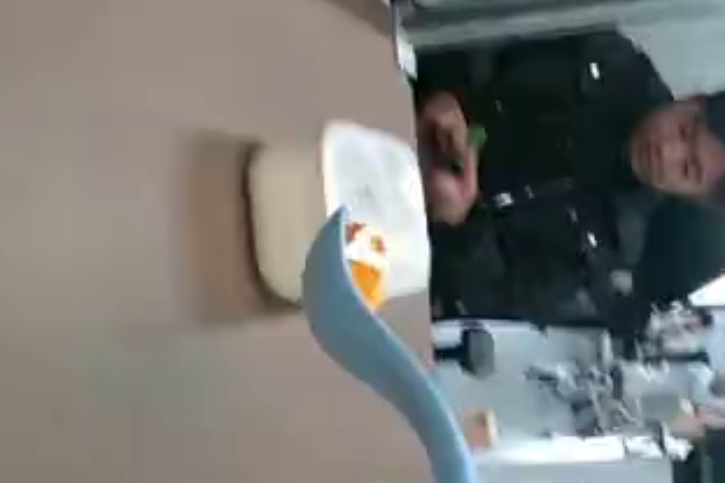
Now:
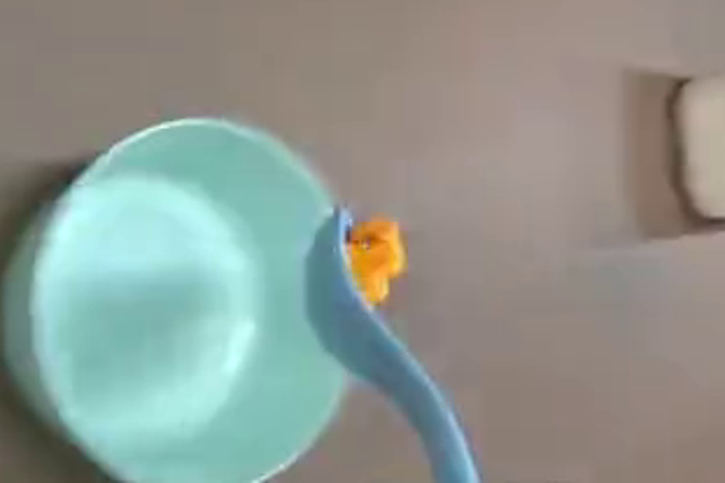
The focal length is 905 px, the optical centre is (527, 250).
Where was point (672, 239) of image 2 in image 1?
[244, 324]
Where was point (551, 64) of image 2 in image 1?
[80, 117]
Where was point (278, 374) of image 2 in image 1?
out of view
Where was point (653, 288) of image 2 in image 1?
[220, 382]
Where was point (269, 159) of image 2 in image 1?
out of view
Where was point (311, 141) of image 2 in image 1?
out of view
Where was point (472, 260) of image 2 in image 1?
out of view
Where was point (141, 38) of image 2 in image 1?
out of view
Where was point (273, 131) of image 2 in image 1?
out of view
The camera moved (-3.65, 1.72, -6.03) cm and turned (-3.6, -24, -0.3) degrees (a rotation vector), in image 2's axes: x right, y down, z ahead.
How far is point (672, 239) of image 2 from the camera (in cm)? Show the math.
In image 1: (244, 324)
Lens distortion: small
Corrected for the turn = (244, 324) rotated by (3.6, 24, 0.3) degrees = (632, 264)
Shift in x = 632 − 672 = -40 px
Pixels from centre = 632 − 527 = 105 px
Depth = (focal length × move right − pixels from centre × move ahead) ÷ shift = (905 × (-3.65) − 105 × (-6.03)) ÷ (-40) = (-3303.25 − (-633.15)) ÷ (-40) = -2670.1 ÷ (-40) = 66.8 cm
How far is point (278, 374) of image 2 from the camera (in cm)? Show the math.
In image 1: out of view, so can't triangulate
Depth ≈ 34.0 cm
